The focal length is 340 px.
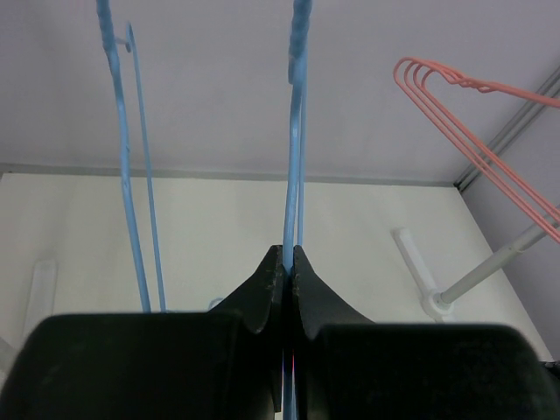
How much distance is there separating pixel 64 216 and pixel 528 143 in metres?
1.046

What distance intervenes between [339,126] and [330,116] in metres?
0.039

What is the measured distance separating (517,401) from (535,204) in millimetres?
959

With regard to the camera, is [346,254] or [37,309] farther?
[346,254]

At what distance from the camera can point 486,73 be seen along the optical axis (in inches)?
28.30

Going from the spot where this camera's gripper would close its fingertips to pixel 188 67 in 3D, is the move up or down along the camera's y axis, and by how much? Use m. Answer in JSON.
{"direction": "up", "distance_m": 0.275}

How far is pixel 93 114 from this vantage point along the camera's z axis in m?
0.652

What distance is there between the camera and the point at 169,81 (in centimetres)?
62.4

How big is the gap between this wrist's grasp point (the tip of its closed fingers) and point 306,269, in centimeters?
3.9

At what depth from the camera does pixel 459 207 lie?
92.6 centimetres

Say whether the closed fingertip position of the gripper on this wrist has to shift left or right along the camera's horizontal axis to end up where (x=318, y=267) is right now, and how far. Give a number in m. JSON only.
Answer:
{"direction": "right", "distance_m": 0.069}

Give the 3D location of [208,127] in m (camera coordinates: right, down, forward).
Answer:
(-0.159, -0.175, 0.718)

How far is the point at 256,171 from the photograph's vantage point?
2.774ft

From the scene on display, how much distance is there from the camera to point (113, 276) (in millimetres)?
613

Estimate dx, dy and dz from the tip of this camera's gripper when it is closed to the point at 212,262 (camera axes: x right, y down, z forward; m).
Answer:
(-0.143, 0.082, 0.524)

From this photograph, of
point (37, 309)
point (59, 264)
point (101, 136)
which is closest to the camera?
point (37, 309)

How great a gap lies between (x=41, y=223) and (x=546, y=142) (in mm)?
1085

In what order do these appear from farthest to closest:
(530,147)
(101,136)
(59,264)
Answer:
(530,147) > (101,136) > (59,264)

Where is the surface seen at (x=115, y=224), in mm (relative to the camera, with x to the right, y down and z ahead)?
(-336, 28, 678)

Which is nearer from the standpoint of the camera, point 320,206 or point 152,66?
point 152,66

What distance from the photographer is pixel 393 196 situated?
89.7cm

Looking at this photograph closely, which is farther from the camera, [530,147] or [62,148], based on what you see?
[530,147]

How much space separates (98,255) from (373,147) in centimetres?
64.9

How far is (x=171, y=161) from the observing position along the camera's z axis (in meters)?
0.778

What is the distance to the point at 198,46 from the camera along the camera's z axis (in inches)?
22.89

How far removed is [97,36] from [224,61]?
0.671 feet

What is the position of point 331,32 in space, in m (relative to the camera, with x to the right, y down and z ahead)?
(0.082, -0.312, 0.597)
